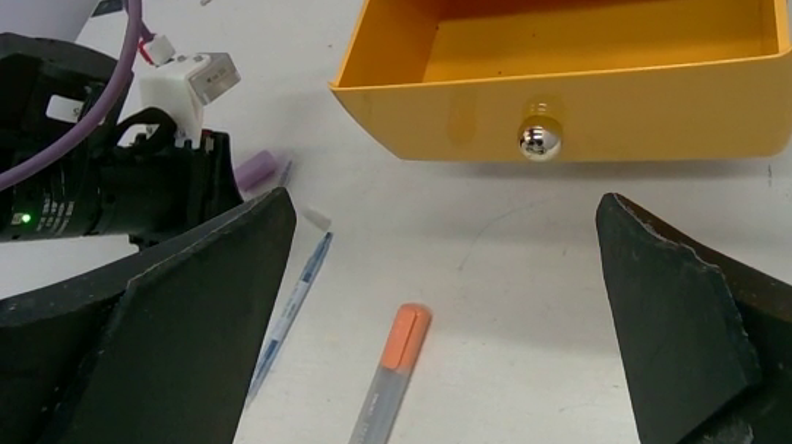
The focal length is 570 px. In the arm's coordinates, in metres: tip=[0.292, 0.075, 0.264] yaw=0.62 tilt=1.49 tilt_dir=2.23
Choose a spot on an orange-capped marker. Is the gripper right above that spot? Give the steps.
Orange-capped marker: pixel (411, 324)
Going straight down, the gripper lands at: (621, 387)
Gap right in the image ≈ -0.134 m
Gap up in the image ≈ 0.046 m
Image right, in the arm's axes = (cos(yaw), sin(yaw)) = (cos(0.62), sin(0.62)) = (0.814, 0.581)
Image up, in the arm's axes = (-sin(yaw), cos(yaw)) = (-0.581, 0.814)
Move = gap right * image right + gap up * image up = -0.134 * (0.814, 0.581) + 0.046 * (-0.581, 0.814) = (-0.136, -0.040) m
New position = tip + move = (0.292, 0.075) + (-0.136, -0.040) = (0.156, 0.035) m
Length of the move = sqrt((-0.136)^2 + (-0.040)^2) = 0.142 m
Lined up (within 0.02 m)? 0.142 >= 0.02, so no
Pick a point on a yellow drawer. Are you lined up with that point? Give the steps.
Yellow drawer: pixel (648, 50)
Going straight down, the gripper lands at: (621, 387)
Gap right in the image ≈ 0.057 m
Gap up in the image ≈ 0.159 m
Image right, in the arm's axes = (cos(yaw), sin(yaw)) = (cos(0.62), sin(0.62)) = (0.814, 0.581)
Image up, in the arm's axes = (-sin(yaw), cos(yaw)) = (-0.581, 0.814)
Move = gap right * image right + gap up * image up = 0.057 * (0.814, 0.581) + 0.159 * (-0.581, 0.814) = (-0.046, 0.163) m
New position = tip + move = (0.292, 0.075) + (-0.046, 0.163) = (0.246, 0.238) m
Length of the move = sqrt((-0.046)^2 + 0.163^2) = 0.169 m
Lined up (within 0.02 m)? 0.169 >= 0.02, so no
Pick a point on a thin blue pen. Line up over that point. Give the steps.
Thin blue pen: pixel (316, 259)
Going straight down, the gripper lands at: (621, 387)
Gap right in the image ≈ -0.233 m
Gap up in the image ≈ 0.113 m
Image right, in the arm's axes = (cos(yaw), sin(yaw)) = (cos(0.62), sin(0.62)) = (0.814, 0.581)
Image up, in the arm's axes = (-sin(yaw), cos(yaw)) = (-0.581, 0.814)
Move = gap right * image right + gap up * image up = -0.233 * (0.814, 0.581) + 0.113 * (-0.581, 0.814) = (-0.255, -0.043) m
New position = tip + move = (0.292, 0.075) + (-0.255, -0.043) = (0.037, 0.032) m
Length of the move = sqrt((-0.255)^2 + (-0.043)^2) = 0.259 m
Already lined up (within 0.02 m)? 0.259 >= 0.02, so no
